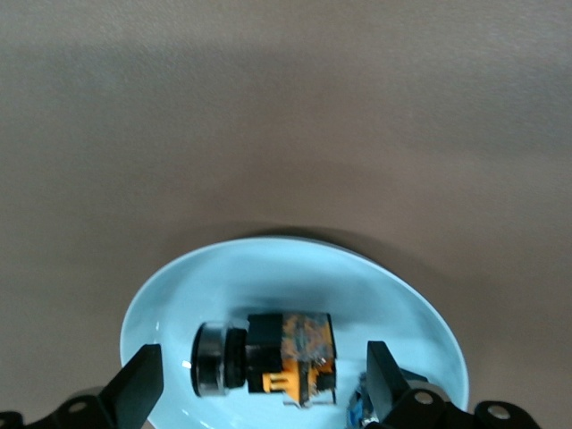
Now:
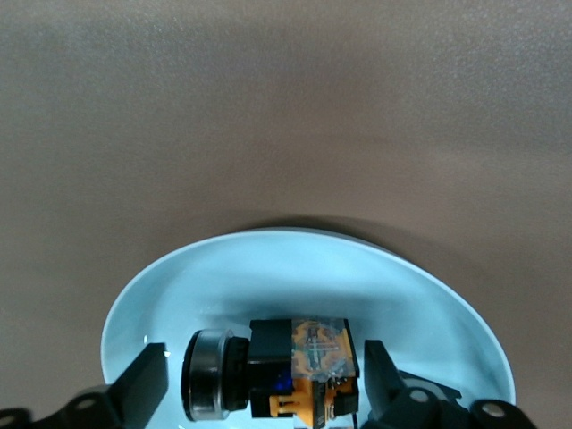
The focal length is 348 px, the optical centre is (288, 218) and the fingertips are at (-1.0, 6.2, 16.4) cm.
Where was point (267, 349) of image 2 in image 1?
[261, 337]
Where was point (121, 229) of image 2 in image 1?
[139, 236]
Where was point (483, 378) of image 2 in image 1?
[443, 366]
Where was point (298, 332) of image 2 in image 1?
[288, 323]
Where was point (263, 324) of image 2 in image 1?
[258, 318]
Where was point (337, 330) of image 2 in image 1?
[320, 322]
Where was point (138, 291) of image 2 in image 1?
[154, 289]
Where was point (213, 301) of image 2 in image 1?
[217, 297]
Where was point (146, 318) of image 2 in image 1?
[161, 311]
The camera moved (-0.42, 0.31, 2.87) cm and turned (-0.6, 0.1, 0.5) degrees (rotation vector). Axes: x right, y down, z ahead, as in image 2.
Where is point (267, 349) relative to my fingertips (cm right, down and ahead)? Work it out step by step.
In image 1: (261, 337)
Lens distortion: small
Corrected for the turn = (261, 337) rotated by (0.6, -0.1, -0.5) degrees = (262, 333)
Parallax in y = 333 − 349 = -16 px
Pixels from centre = 333 − 218 = 115 px
Depth = (focal length × move down − pixels from centre × move ahead) ÷ parallax = (348 × 0.31 − 115 × 2.87) ÷ (-16) = (107.88 − 330.05) ÷ (-16) = -222.17 ÷ (-16) = 13.9 cm
Right of the camera = (x − centre x) × depth ÷ focal length = (267 − 288) × 13.9 ÷ 348 = -0.8 cm
Down from the camera = (y − centre y) × depth ÷ focal length = (349 − 218) × 13.9 ÷ 348 = 5.2 cm
Offset = (right, down, depth) − fingertips = (-0.8, 5.2, 13.9) − (-1.0, 6.2, 16.4) = (0.2, -1.0, -2.5) cm
Would closing now pinch that exact spot? maybe
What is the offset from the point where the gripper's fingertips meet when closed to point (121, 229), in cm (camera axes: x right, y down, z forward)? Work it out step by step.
In image 1: (139, 236)
Lens distortion: small
Corrected for the turn = (139, 236) rotated by (0.6, -0.1, -0.5) degrees = (139, 234)
Parallax in x = 139 − 121 = 18 px
Pixels from centre = 139 − 288 = -149 px
Depth = (focal length × move right − pixels from centre × move ahead) ÷ parallax = (348 × (-0.42) − (-149) × 2.87) ÷ 18 = (-146.16 − (-427.63)) ÷ 18 = 281.47 ÷ 18 = 15.6 cm
Right of the camera = (x − centre x) × depth ÷ focal length = (121 − 288) × 15.6 ÷ 348 = -7.5 cm
Down from the camera = (y − centre y) × depth ÷ focal length = (229 − 218) × 15.6 ÷ 348 = 0.5 cm
Offset = (right, down, depth) − fingertips = (-7.5, 0.5, 15.6) − (-1.0, 6.2, 16.4) = (-6.5, -5.7, -0.8) cm
Would closing now pinch that exact spot? no
